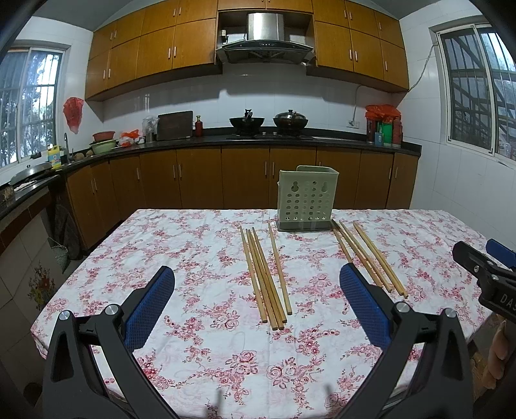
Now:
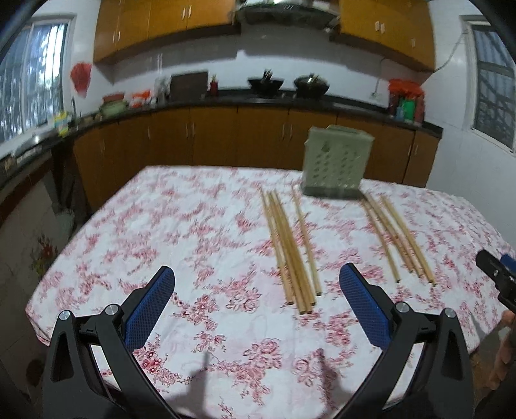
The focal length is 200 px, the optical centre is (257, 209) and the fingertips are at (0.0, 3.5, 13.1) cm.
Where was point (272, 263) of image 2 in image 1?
[249, 290]
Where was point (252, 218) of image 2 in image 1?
[232, 254]
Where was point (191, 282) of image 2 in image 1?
[181, 307]
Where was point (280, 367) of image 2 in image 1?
[257, 373]
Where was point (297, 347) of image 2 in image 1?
[271, 357]
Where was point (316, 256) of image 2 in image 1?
[288, 282]
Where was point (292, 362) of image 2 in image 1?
[267, 369]
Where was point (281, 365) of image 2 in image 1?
[257, 371]
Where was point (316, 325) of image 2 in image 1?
[288, 339]
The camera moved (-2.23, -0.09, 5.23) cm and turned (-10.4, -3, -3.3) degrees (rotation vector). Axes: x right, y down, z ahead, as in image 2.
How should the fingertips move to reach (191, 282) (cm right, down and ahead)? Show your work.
Match in image 1: (181, 307)
Lens distortion: too large to triangulate
Depth ≈ 22.7 cm
Right of the camera ≈ -8.2 cm
Down from the camera ≈ 9.1 cm
Offset = (right, down, depth) − fingertips = (-8.2, 9.1, 22.7) − (0.0, 3.5, 13.1) = (-8.2, 5.6, 9.6) cm
Between the fingers? no
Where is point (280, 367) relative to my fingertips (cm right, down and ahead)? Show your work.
Match in image 1: (257, 373)
Lens distortion: too large to triangulate
Depth ≈ 14.5 cm
Right of the camera ≈ 2.2 cm
Down from the camera ≈ 15.1 cm
Offset = (right, down, depth) − fingertips = (2.2, 15.1, 14.5) − (0.0, 3.5, 13.1) = (2.2, 11.6, 1.4) cm
Between the fingers? no
